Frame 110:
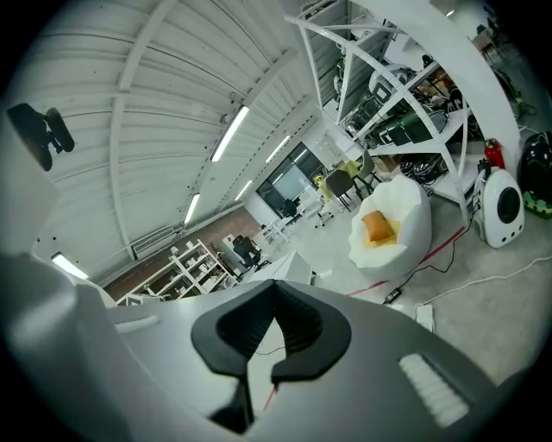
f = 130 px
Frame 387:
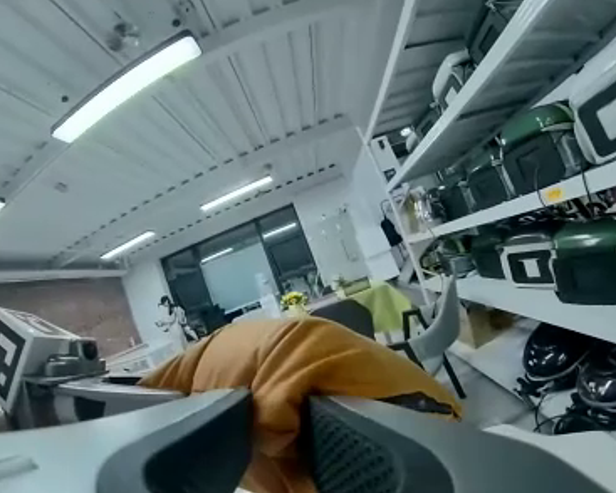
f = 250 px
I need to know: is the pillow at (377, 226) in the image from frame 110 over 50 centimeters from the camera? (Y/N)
Y

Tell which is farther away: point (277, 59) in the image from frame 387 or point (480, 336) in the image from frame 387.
Of the pair point (277, 59) in the image from frame 387 and point (480, 336) in the image from frame 387, the one farther out is point (277, 59) in the image from frame 387.

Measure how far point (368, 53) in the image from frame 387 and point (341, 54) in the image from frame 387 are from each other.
The segment joining point (368, 53) in the image from frame 387 and point (341, 54) in the image from frame 387 has a length of 27 centimeters.

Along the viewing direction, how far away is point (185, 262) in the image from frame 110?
The depth of point (185, 262) in the image from frame 110 is 346 centimeters.

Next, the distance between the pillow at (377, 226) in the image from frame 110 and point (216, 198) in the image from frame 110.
The direct distance between the pillow at (377, 226) in the image from frame 110 and point (216, 198) in the image from frame 110 works out to 506 centimeters.

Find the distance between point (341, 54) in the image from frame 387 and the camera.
The camera is separated from point (341, 54) in the image from frame 387 by 226 centimeters.

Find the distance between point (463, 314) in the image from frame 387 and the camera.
The estimated depth of point (463, 314) in the image from frame 387 from the camera is 150 centimeters.

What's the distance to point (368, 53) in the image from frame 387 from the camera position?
Point (368, 53) in the image from frame 387 has a depth from the camera of 222 centimeters.

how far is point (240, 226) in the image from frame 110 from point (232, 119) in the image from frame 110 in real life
The straight-line distance between point (232, 119) in the image from frame 110 and point (240, 226) in the image from frame 110 is 431 centimeters.

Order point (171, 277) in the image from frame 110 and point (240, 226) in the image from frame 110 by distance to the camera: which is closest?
Between point (171, 277) in the image from frame 110 and point (240, 226) in the image from frame 110, the one that comes first in depth is point (171, 277) in the image from frame 110.

